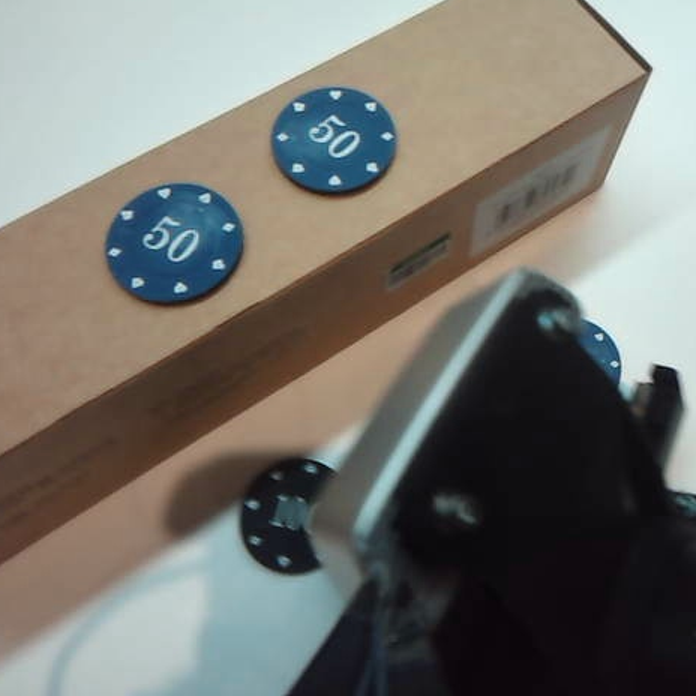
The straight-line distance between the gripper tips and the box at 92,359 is 134 mm.
